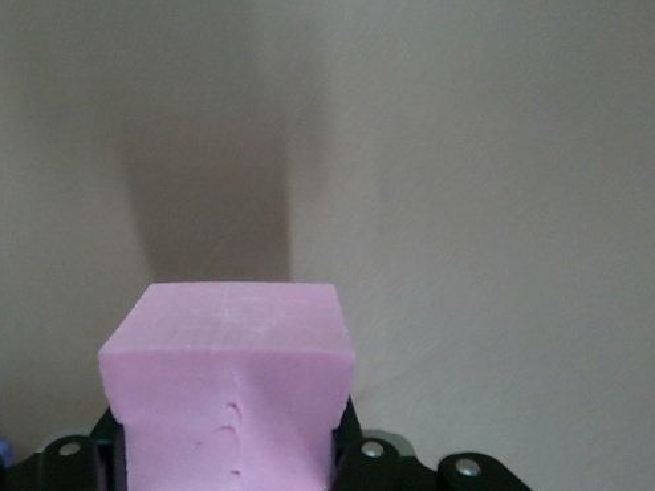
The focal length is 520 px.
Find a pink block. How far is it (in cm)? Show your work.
Pixel: (227, 377)
Edges: (113, 411), (342, 411)
Span in the image = 342 - 113 = 229 px
Actual span ≈ 5.5 cm
Depth = focal length · actual span / span in the image = 520 · 5.5 / 229 = 12.5 cm
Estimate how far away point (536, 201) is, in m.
0.24
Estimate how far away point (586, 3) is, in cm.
22.0
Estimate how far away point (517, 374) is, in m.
0.26
